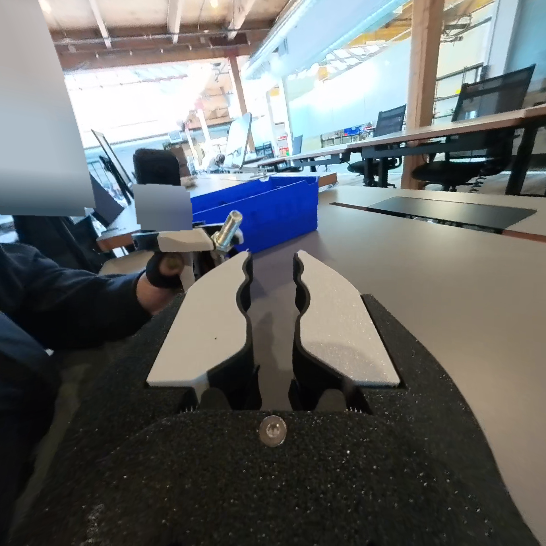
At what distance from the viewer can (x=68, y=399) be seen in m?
0.218

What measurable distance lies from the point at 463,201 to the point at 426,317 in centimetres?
37.2

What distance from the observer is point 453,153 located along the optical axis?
206.6cm

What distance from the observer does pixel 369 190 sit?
0.665m

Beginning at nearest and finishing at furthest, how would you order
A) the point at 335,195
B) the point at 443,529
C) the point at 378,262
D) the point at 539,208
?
1. the point at 443,529
2. the point at 378,262
3. the point at 539,208
4. the point at 335,195

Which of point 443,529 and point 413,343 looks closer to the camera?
point 443,529

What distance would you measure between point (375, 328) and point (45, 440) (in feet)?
0.886

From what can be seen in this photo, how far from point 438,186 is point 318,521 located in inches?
146.76

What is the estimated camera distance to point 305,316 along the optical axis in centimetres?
8.2

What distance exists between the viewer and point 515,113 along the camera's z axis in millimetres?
1354

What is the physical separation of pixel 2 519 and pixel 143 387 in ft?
0.631

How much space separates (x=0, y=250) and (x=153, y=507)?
0.394 metres

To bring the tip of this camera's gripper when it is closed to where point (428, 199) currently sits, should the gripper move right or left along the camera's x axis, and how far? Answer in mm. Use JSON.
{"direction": "right", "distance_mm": 339}

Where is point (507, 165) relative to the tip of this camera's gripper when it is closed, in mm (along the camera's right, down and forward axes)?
(1762, -795, 1576)

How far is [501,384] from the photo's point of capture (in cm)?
15.3

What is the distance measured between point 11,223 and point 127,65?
3751 millimetres

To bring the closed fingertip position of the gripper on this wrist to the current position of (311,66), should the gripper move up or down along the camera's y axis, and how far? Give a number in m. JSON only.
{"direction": "up", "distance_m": 4.480}

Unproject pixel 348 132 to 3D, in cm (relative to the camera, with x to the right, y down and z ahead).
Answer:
(155.7, -291.6, 474.1)

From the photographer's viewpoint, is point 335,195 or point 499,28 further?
point 499,28

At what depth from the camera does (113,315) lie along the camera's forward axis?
0.276 m

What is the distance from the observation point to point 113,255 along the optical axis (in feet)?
2.095

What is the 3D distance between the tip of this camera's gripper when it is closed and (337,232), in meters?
0.329

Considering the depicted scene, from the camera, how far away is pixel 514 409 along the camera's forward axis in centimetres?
13.9

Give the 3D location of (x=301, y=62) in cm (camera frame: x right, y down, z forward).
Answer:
(60.4, -445.9, 484.4)

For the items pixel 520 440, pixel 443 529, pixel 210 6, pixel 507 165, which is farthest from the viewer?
pixel 210 6

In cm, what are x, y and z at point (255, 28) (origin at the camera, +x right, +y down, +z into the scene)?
(-35.9, -493.9, 462.9)
